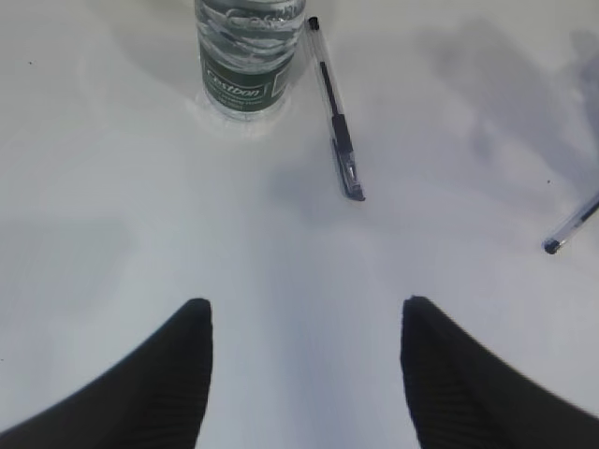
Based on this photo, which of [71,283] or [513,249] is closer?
[71,283]

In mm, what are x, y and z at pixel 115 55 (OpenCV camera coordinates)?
(-135, -113, 339)

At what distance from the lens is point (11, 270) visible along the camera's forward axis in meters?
0.299

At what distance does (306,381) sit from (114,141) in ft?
0.697

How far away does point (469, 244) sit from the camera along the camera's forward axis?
34.9 centimetres

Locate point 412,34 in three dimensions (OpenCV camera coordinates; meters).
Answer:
(0.092, -0.144, 0.381)

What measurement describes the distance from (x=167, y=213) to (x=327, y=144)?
128mm

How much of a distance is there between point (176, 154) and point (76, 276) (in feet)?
0.343

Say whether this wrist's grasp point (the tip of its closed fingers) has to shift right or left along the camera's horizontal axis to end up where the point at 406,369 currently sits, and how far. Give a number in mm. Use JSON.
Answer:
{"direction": "right", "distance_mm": 24}

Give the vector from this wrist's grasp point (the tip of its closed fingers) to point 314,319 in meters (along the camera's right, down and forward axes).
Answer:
(0.008, 0.045, 0.200)

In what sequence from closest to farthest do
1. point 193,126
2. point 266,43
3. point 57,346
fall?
1. point 266,43
2. point 57,346
3. point 193,126

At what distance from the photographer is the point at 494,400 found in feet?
0.241

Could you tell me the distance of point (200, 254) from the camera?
318 mm

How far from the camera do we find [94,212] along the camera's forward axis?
314mm

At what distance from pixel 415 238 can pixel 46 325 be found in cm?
25.7

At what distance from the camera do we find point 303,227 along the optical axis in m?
0.333

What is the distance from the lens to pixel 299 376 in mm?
311

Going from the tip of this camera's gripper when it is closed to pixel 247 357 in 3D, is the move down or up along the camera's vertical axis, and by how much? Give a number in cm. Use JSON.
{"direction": "down", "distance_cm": 6.7}

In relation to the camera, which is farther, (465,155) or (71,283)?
(465,155)

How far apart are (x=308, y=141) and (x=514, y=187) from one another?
16.6 centimetres

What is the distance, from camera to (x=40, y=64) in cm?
33.0

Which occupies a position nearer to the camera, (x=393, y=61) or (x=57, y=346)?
(x=57, y=346)

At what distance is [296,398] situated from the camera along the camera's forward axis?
1.009ft

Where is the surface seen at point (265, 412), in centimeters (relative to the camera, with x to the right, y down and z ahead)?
(-2.3, 13.3, 30.3)

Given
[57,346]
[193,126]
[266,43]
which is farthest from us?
[193,126]

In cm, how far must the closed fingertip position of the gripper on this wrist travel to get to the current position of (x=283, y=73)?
20.3

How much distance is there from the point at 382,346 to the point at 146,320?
6.35 inches
